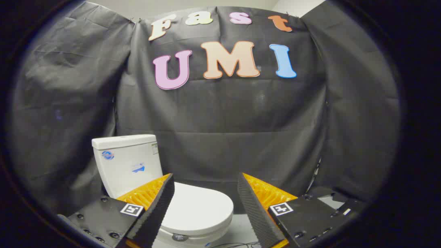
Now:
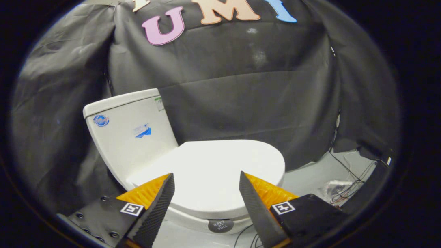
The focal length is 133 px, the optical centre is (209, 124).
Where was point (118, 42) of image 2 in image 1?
[130, 72]
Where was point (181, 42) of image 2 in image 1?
[183, 91]
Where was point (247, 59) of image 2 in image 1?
[237, 119]
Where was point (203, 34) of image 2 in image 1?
[203, 87]
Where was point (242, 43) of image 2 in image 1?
[236, 102]
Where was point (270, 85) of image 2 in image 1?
[253, 144]
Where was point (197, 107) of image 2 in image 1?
[185, 154]
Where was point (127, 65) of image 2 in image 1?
[133, 100]
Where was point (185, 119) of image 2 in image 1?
[173, 162]
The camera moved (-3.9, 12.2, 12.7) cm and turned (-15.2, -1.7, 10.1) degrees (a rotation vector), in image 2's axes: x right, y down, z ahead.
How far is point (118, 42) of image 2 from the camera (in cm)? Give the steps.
Match in image 1: (130, 72)
Lens distortion: too large to triangulate
Depth ~ 60.6 cm
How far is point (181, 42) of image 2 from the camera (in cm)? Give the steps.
Match in image 1: (183, 91)
Lens distortion: too large to triangulate
Depth ~ 59.2 cm
